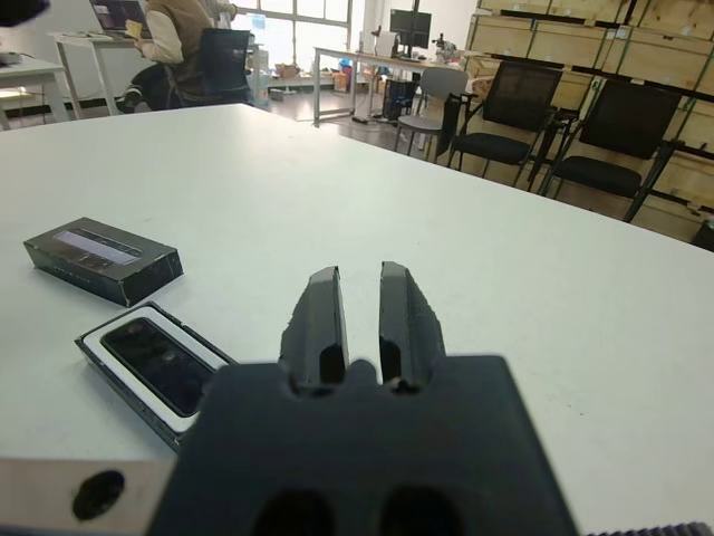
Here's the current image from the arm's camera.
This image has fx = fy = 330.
Question: Which is nearest the camera out of pixel (49, 312) and pixel (648, 475)?
a: pixel (49, 312) b: pixel (648, 475)
Answer: b: pixel (648, 475)

Question: Which is the far one, pixel (240, 221) or pixel (312, 191)?
a: pixel (240, 221) b: pixel (312, 191)
Answer: b: pixel (312, 191)

Question: Is pixel (205, 170) or is pixel (655, 115) the farther one from the camera?
a: pixel (655, 115) b: pixel (205, 170)
Answer: a: pixel (655, 115)

